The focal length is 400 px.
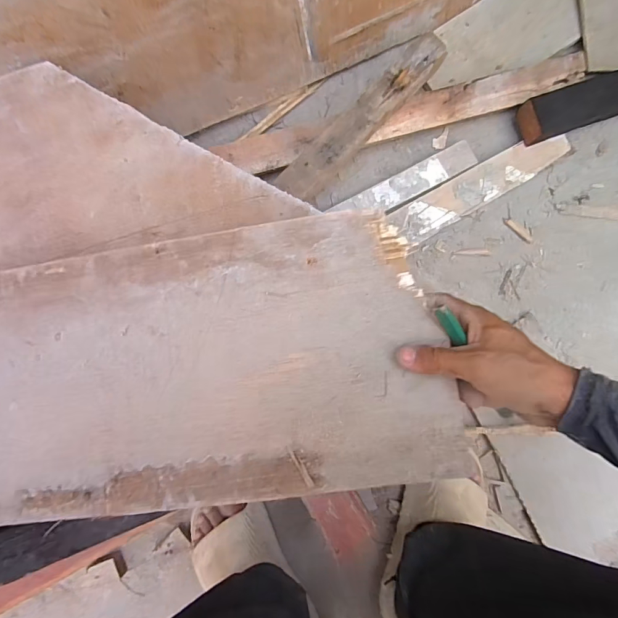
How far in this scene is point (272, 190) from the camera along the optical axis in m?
0.514

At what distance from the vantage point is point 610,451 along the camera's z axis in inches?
11.34

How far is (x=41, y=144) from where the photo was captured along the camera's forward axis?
0.517 metres

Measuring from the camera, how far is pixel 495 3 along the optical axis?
75.0cm

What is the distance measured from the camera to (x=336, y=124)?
599 millimetres

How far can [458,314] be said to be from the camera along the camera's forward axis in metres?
0.350

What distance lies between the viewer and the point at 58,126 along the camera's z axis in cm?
51.4

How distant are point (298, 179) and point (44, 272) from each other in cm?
35.5

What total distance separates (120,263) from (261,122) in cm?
44.3

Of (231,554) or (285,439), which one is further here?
(231,554)

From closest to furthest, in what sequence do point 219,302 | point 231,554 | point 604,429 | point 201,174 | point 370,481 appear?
1. point 604,429
2. point 370,481
3. point 219,302
4. point 201,174
5. point 231,554

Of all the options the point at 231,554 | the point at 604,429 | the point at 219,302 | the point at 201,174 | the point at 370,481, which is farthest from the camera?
the point at 231,554

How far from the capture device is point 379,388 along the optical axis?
35.1 centimetres

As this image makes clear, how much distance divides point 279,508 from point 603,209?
785 millimetres

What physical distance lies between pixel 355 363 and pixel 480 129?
612mm

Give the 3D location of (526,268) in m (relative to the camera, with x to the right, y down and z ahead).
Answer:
(0.390, -0.072, 0.714)

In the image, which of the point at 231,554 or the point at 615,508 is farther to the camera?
the point at 615,508

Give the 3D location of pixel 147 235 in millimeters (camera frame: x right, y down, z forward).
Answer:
(-204, -93, 504)

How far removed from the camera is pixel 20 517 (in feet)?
1.237

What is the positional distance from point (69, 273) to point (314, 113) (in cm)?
52.2

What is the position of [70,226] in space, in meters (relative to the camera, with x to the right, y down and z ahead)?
(-0.309, -0.107, 0.514)

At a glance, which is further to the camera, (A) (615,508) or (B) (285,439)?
(A) (615,508)

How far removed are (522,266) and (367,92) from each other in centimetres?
40.1
